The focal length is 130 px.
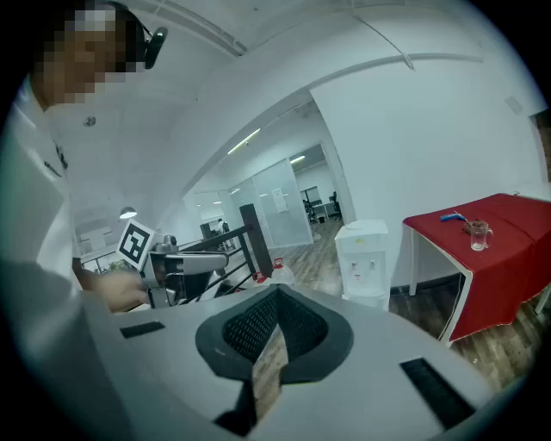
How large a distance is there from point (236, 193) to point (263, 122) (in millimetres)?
3049

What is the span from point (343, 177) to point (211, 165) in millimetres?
2717

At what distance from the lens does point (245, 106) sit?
4.105 ft

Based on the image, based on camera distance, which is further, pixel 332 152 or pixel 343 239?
pixel 332 152

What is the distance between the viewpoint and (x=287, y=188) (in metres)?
3.404

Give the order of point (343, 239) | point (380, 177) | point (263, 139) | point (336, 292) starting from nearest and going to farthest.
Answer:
point (343, 239), point (380, 177), point (336, 292), point (263, 139)

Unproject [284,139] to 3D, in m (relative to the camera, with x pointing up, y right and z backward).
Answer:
(2.083, 0.133, -3.106)

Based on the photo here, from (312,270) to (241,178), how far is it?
131.86 inches

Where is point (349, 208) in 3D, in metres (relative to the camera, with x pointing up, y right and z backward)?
(0.231, 1.630, -2.776)

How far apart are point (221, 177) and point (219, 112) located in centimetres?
287.9

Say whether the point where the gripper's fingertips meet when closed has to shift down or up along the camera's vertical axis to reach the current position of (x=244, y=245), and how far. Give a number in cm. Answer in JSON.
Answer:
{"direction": "down", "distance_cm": 27.5}

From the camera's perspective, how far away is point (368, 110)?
743 mm

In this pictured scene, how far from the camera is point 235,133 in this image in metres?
1.407

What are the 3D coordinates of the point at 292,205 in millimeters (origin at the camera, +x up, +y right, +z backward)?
(337, 344, -3443)

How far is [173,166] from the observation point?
2.322 m

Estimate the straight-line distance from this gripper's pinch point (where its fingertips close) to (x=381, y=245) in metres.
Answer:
0.713

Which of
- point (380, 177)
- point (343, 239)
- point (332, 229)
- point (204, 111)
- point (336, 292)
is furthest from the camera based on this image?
point (332, 229)

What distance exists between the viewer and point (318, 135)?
275.5 cm

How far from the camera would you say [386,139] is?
2.434ft

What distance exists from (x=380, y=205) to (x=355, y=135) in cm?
60.1

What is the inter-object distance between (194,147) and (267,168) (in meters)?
2.029

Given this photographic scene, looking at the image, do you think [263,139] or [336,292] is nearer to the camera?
[336,292]

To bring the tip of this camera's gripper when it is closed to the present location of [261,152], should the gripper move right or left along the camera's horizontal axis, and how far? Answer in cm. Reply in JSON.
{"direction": "left", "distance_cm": 51.2}

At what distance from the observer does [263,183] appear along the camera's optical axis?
3.668 meters

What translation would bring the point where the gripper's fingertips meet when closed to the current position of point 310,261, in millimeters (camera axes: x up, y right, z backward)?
(-784, 601, -2277)

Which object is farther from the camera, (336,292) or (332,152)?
(332,152)

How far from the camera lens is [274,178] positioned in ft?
11.479
